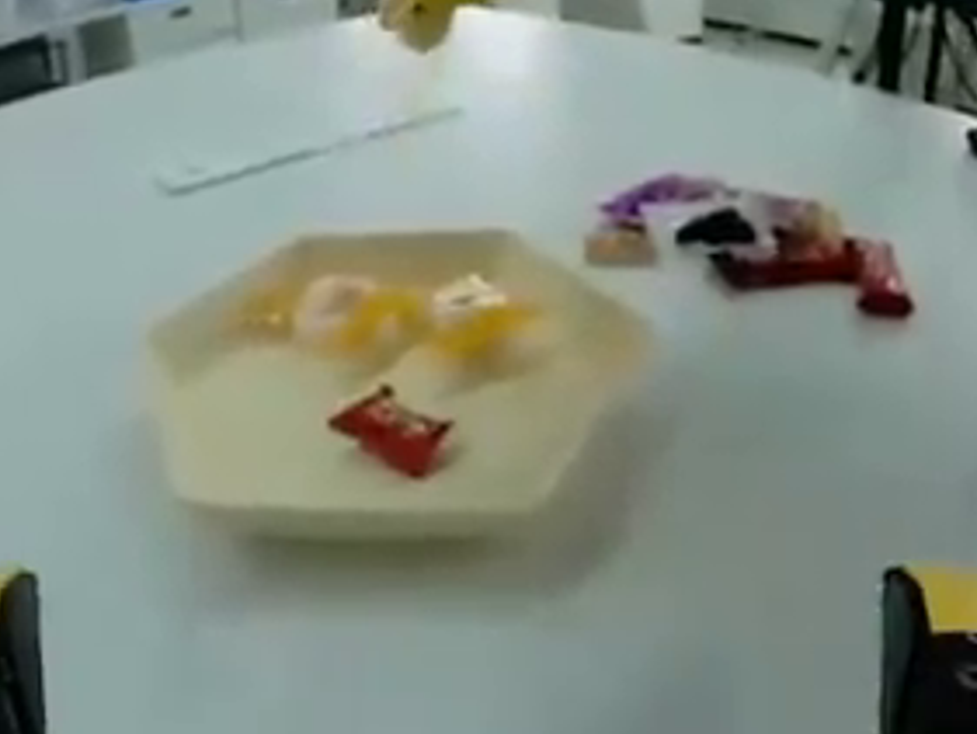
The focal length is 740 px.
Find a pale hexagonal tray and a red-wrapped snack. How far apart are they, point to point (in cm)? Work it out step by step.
Pale hexagonal tray: pixel (241, 401), depth ≈ 31.1 cm
Red-wrapped snack: pixel (380, 426), depth ≈ 27.5 cm
Difference across the image ≈ 6.6 cm
Depth difference = 31.1 − 27.5 = 3.6 cm
Total distance = √(difference across the image² + depth difference²) = √(6.6² + 3.6²) = 7.5 cm
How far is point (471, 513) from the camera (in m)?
0.224
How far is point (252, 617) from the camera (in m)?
0.217
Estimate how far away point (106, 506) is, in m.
0.261
